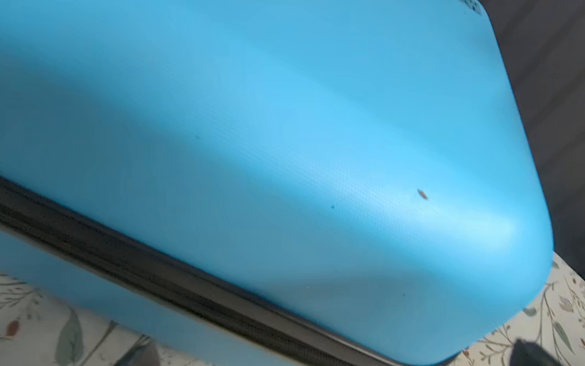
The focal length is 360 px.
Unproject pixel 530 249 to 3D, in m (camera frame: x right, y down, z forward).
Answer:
(0.086, 0.022, 0.123)

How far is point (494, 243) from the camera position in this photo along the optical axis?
4.67 inches

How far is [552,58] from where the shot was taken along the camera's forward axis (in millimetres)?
453

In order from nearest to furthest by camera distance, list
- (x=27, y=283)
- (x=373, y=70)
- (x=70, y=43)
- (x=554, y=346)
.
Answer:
(x=70, y=43), (x=373, y=70), (x=27, y=283), (x=554, y=346)

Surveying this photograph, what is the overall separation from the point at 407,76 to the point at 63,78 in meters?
0.123

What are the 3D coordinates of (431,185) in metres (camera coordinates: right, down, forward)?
(0.047, 0.001, 0.118)

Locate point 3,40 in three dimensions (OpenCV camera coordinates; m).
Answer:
(-0.084, -0.040, 0.115)

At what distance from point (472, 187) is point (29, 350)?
26.0cm

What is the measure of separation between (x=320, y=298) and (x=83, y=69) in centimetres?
11.0

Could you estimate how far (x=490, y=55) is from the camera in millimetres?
218

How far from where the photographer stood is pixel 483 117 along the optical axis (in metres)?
0.151

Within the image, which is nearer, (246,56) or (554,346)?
(246,56)

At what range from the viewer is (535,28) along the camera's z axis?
45.4cm

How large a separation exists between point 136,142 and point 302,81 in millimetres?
56

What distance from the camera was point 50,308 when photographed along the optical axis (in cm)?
25.4

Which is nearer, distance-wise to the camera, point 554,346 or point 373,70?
point 373,70

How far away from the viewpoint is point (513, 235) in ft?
0.395

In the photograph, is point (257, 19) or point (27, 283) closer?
point (257, 19)

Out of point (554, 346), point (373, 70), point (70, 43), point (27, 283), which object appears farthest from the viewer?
point (554, 346)

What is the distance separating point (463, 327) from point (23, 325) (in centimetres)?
25.1

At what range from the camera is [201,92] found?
4.51 inches

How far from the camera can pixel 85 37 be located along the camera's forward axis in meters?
0.114

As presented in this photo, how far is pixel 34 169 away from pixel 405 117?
136mm
